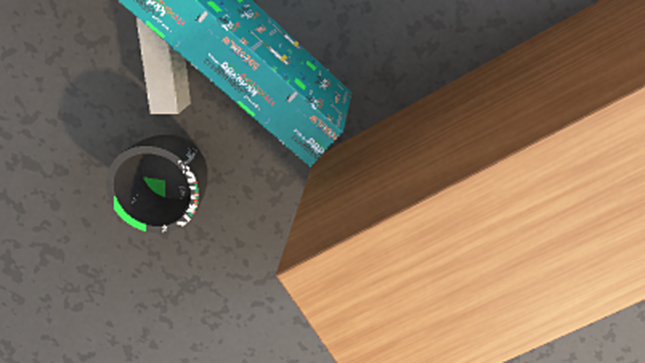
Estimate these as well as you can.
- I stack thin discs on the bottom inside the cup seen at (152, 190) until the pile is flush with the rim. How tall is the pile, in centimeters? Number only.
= 4
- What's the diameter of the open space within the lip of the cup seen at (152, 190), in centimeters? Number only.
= 5
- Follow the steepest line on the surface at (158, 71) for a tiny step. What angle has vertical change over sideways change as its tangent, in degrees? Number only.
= 0
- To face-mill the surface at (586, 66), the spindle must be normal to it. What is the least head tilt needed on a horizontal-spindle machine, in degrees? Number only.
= 0
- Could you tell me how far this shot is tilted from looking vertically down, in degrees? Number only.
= 20
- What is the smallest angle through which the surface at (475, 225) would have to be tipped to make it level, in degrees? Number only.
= 0
